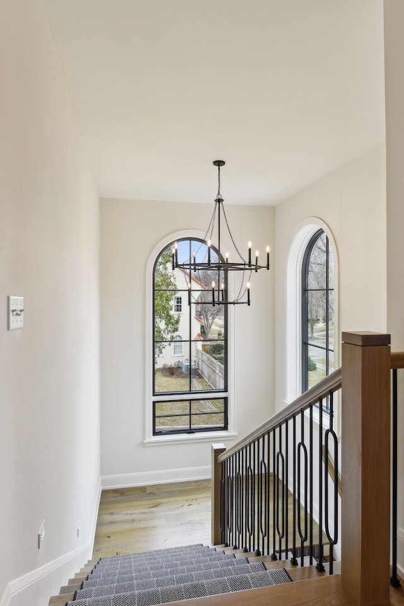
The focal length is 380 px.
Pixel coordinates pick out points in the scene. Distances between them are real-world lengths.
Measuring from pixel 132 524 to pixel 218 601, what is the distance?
3004 mm

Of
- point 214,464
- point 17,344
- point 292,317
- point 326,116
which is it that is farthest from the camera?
point 292,317

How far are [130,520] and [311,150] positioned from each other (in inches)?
151

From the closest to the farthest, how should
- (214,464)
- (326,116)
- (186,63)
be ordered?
(186,63) → (326,116) → (214,464)

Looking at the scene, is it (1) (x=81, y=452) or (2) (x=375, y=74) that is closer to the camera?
(2) (x=375, y=74)

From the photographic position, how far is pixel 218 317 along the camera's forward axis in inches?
191

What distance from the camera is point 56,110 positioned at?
1892 mm

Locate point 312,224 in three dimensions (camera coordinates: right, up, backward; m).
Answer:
(1.12, 0.79, -3.86)

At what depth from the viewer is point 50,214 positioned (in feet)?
5.84

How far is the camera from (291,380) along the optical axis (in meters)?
4.54

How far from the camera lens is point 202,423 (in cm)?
481

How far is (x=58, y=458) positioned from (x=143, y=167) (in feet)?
8.22

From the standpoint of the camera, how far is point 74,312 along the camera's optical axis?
8.11ft

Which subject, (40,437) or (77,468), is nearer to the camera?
(40,437)

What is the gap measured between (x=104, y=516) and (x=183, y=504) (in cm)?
83

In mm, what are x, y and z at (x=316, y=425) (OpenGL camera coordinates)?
(1131, -1206, -3773)

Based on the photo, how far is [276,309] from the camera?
4828mm

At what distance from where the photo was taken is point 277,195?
4.33m

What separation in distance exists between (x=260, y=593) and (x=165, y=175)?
10.8 feet

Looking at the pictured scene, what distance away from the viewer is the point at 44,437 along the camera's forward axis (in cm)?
165

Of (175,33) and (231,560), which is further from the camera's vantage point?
(231,560)

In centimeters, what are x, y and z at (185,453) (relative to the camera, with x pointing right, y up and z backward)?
(-20, -183, -465)

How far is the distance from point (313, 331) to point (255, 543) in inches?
85.1
